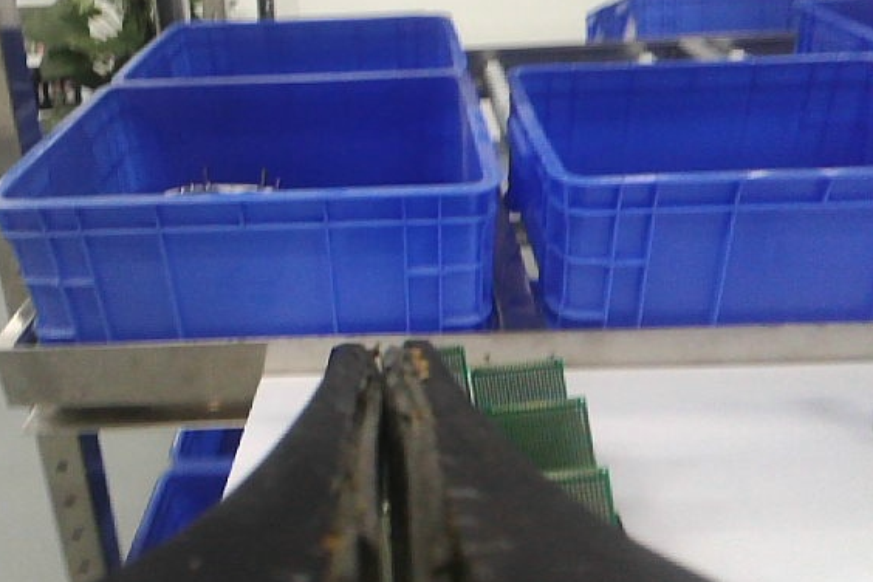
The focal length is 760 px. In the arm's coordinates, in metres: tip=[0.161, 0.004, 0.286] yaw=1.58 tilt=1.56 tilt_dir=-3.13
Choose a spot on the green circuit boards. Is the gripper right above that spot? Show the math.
Green circuit boards: at (542, 429)
Spot straight below the gripper: below the image
Error right in the image ≈ 0.097 m
Error up in the image ≈ 0.275 m
Image right, in the arm's axes = (cos(yaw), sin(yaw)) = (cos(1.58), sin(1.58)) = (-0.009, 1.000)
Image up, in the arm's axes = (-sin(yaw), cos(yaw)) = (-1.000, -0.009)
Move = error right * image right + error up * image up = 0.097 * (-0.009, 1.000) + 0.275 * (-1.000, -0.009) = (-0.276, 0.095) m
New position = tip + move = (0.161, 0.004) + (-0.276, 0.095) = (-0.115, 0.099) m
Distance to move = sqrt((-0.276)^2 + 0.095^2) = 0.292 m
Lined up (within 0.02 m)? 0.292 >= 0.02, so no
